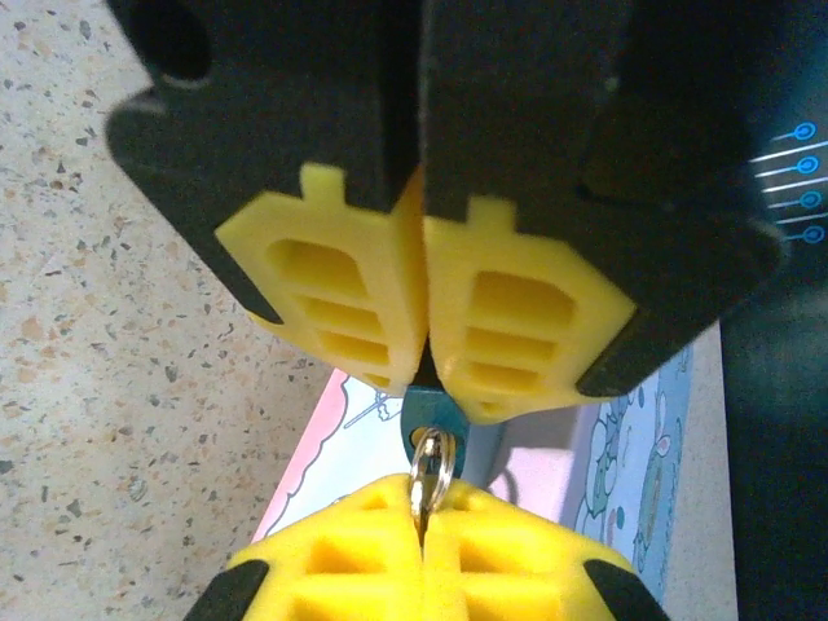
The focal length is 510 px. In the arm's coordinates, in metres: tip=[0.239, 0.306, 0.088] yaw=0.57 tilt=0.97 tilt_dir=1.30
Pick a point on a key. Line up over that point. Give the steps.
Key: at (431, 468)
Going straight down, the gripper lands at: (224, 460)
Gap right in the picture ~ -0.006 m (measured in the arm's xy plane; from this camera angle, the point appears right of the landing spot)
Gap up in the picture ~ 0.007 m
Picture right, in the arm's axes = (cos(yaw), sin(yaw)) = (cos(0.57), sin(0.57)) = (0.842, 0.540)
Picture up, in the arm's axes = (-sin(yaw), cos(yaw)) = (-0.540, 0.842)
Move = gap right * picture right + gap up * picture up = -0.006 * (0.842, 0.540) + 0.007 * (-0.540, 0.842) = (-0.009, 0.003) m
Target = tip + move = (0.239, 0.306) + (-0.009, 0.003) = (0.230, 0.309) m
Distance to move = sqrt((-0.009)**2 + 0.003**2) = 0.009 m
Lined up already (within 0.02 m)? 0.009 < 0.02, so yes
